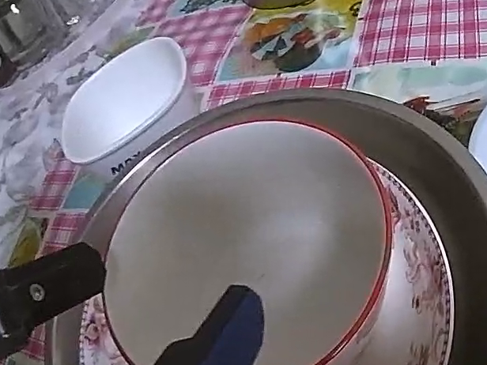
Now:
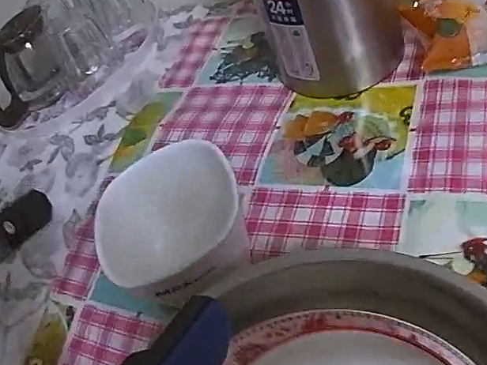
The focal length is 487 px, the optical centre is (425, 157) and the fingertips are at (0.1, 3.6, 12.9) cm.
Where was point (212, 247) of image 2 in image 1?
[157, 113]
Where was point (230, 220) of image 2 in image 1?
[175, 88]
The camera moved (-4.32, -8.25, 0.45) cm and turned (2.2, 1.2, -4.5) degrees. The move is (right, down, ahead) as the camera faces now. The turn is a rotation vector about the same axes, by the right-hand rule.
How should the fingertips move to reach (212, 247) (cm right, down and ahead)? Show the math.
In image 1: (157, 113)
Lens distortion: too large to triangulate
Depth ≈ 26.1 cm
Right of the camera ≈ -12.4 cm
Down from the camera ≈ 5.3 cm
Offset = (right, down, depth) − fingertips = (-12.4, 5.3, 26.1) − (0.1, 3.6, 12.9) = (-12.5, 1.7, 13.2) cm
If I closed now, would that point be between the fingertips? no
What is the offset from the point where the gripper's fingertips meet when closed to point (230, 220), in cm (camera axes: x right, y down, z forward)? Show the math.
In image 1: (175, 88)
Lens distortion: too large to triangulate
Depth ≈ 27.2 cm
Right of the camera ≈ -11.6 cm
Down from the camera ≈ 3.7 cm
Offset = (right, down, depth) − fingertips = (-11.6, 3.7, 27.2) − (0.1, 3.6, 12.9) = (-11.7, 0.1, 14.3) cm
If I closed now, would that point be between the fingertips? no
